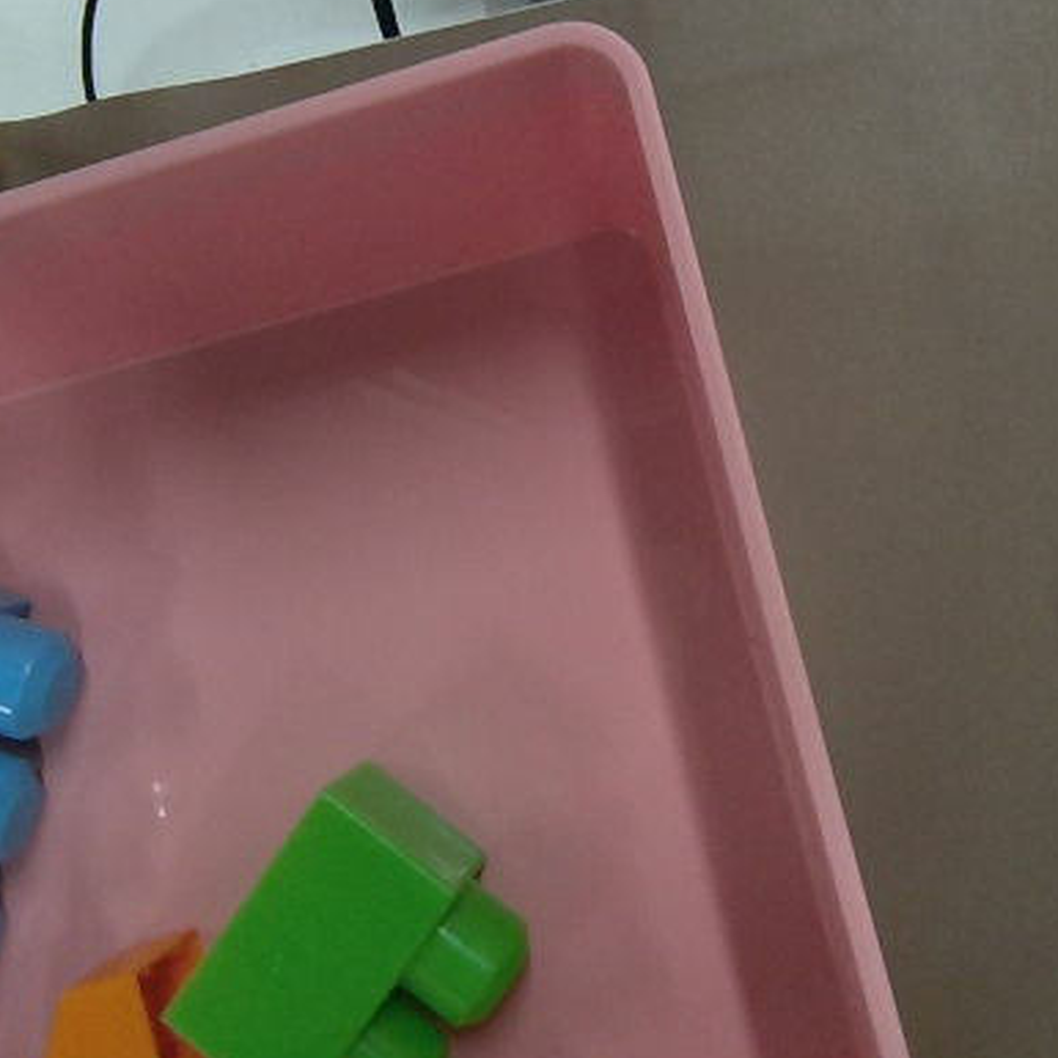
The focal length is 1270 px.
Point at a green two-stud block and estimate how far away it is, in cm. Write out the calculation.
Location: (366, 924)
Edge pixels: (255, 886), (433, 1019)
Size in pixels = sqrt((433 - 255)^2 + (1019 - 886)^2) = 222 px
Physical size ≈ 5.1 cm
Distance from the camera = focal length * physical size / size in pixels = 1270 * 5.1 / 222 = 29.2 cm
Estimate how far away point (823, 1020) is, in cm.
29.0
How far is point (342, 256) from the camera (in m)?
0.290
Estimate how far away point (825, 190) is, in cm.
30.9
